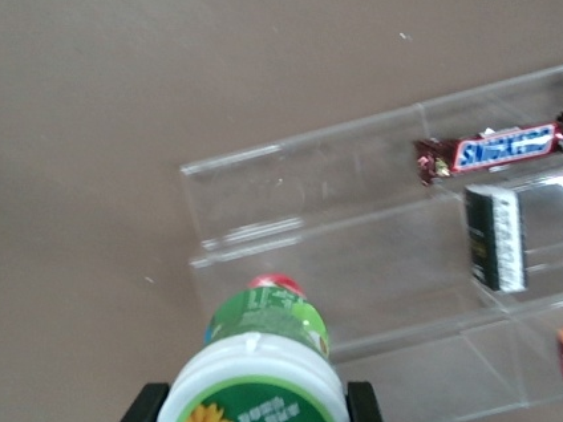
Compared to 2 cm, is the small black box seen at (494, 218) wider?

yes

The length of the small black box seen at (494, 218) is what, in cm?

about 7.8 cm

